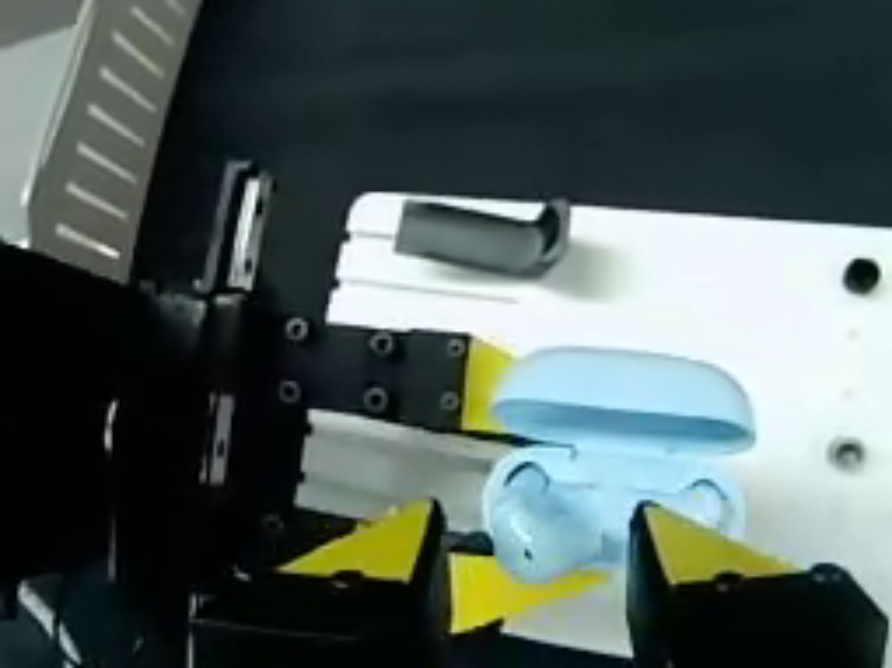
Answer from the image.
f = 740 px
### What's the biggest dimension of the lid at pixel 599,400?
0.044m.

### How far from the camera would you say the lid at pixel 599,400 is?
0.123m.

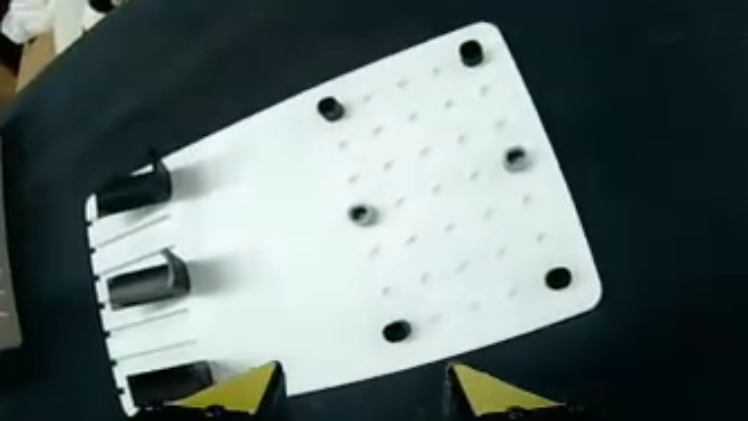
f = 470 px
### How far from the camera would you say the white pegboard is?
0.244m.

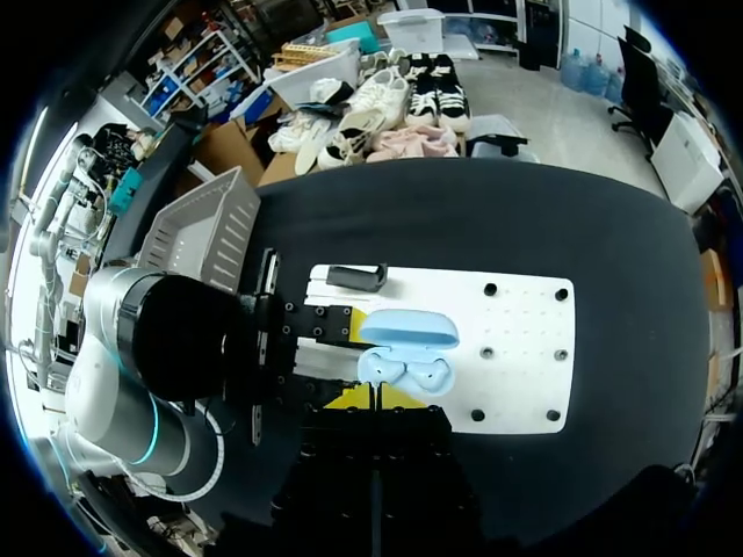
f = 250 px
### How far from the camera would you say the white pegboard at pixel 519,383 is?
0.192m.

